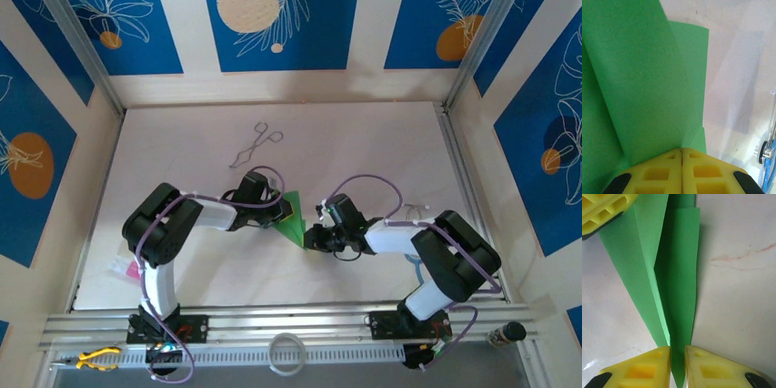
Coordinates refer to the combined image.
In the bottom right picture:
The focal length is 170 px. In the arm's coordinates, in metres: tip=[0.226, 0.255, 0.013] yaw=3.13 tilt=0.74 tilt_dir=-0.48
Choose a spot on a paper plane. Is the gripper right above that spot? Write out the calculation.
Paper plane: pixel (677, 276)
Going straight down, the gripper lands at: (679, 354)
Error right in the image ≈ 0.000 m
Error up in the image ≈ 0.042 m
Image right, in the arm's axes = (cos(yaw), sin(yaw)) = (cos(3.13), sin(3.13)) = (-1.000, 0.012)
Image up, in the arm's axes = (-sin(yaw), cos(yaw)) = (-0.012, -1.000)
Move = error right · image right + error up · image up = 0.000 · (-1.000, 0.012) + 0.042 · (-0.012, -1.000) = (-0.001, -0.042) m
New position = tip + move = (0.226, 0.255) + (-0.001, -0.042) = (0.225, 0.213) m
Distance to move = √((-0.001)² + (-0.042)²) = 0.042 m
Lined up (within 0.02 m)? 0.042 ≥ 0.02, so no
